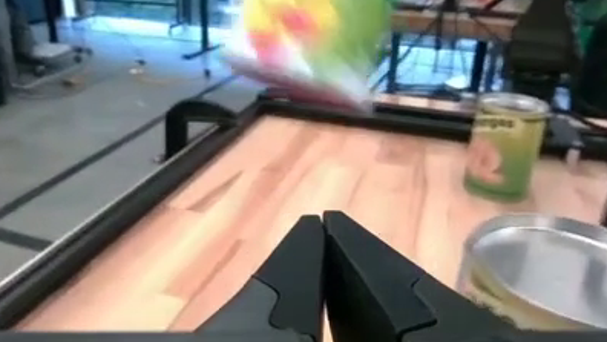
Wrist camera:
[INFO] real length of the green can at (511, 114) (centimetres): 11
